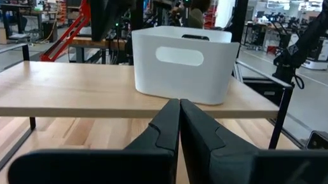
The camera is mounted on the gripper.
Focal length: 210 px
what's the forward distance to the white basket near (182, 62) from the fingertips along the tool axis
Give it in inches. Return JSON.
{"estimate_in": 6}

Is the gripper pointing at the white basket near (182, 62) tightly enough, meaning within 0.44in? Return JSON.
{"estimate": false}

